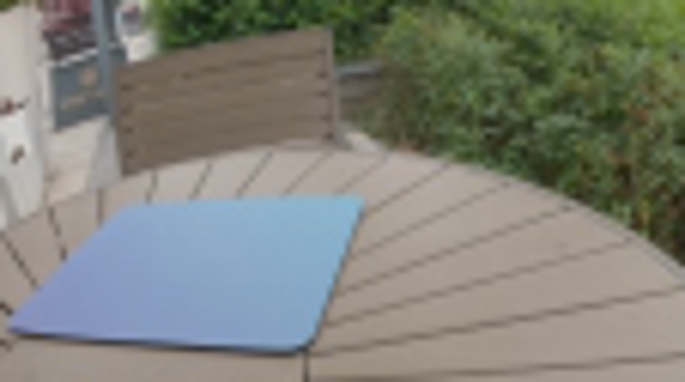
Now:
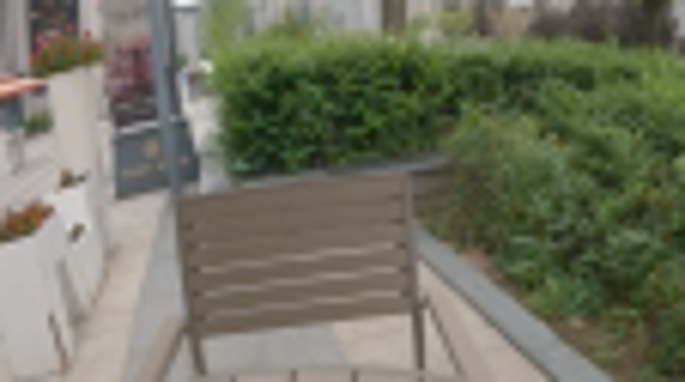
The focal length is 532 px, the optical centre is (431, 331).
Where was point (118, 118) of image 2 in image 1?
[56, 51]
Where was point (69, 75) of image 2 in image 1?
[8, 14]
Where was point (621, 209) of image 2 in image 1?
[549, 99]
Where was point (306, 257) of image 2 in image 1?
[234, 111]
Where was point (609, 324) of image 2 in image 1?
hidden
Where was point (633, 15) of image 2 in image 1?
out of view
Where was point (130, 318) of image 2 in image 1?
hidden
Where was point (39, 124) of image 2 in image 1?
out of view
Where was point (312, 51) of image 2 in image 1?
out of view
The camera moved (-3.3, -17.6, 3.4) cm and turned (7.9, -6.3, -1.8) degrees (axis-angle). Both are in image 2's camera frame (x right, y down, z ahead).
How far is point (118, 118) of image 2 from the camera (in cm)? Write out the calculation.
Match in image 1: (56, 51)
Lens distortion: too large to triangulate
Depth ≈ 452.8 cm
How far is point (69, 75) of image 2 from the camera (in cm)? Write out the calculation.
Match in image 1: (8, 14)
Lens distortion: too large to triangulate
Depth ≈ 387.3 cm
